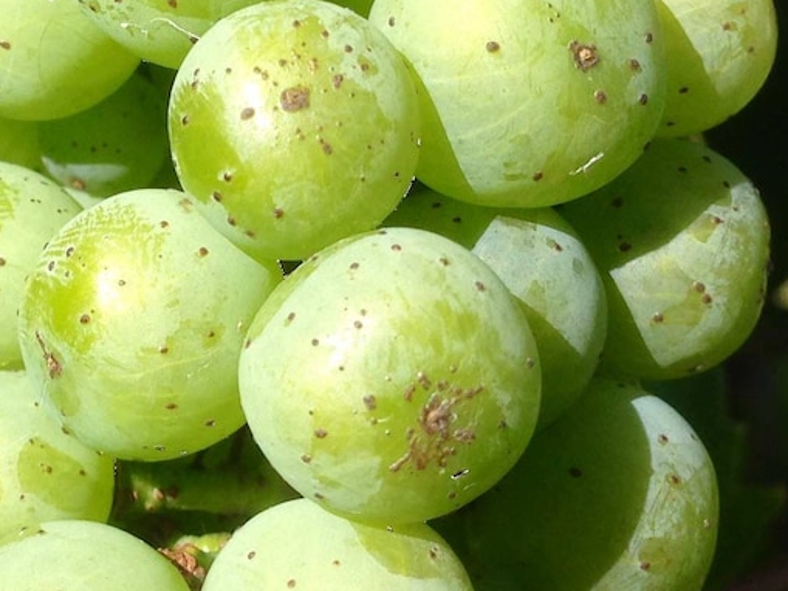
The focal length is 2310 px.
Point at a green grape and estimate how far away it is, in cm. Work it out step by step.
Position in the image: (392, 376)
Edge pixels: (239, 373), (539, 379)
Size in pixels = sqrt((539 - 239)**2 + (379 - 373)**2) = 300 px
Physical size ~ 1.5 cm
Depth = focal length * physical size / size in pixels = 2310 * 1.5 / 300 = 11.6 cm
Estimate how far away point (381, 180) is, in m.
0.118
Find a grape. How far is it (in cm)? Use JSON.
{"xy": [528, 56], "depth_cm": 11.9}
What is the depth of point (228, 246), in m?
0.122
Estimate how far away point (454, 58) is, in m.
0.120
